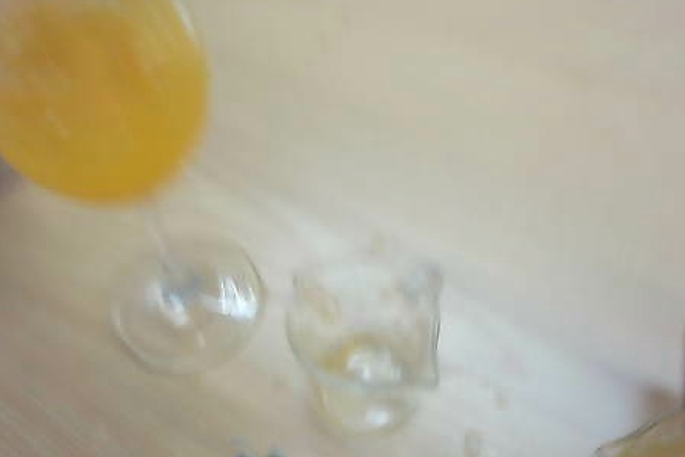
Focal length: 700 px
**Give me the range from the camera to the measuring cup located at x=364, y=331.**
From where the picture was taken, the measuring cup located at x=364, y=331 is about 33.8 centimeters away.

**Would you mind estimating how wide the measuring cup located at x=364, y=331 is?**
Width-wise, the measuring cup located at x=364, y=331 comes in at 7.0 centimeters.

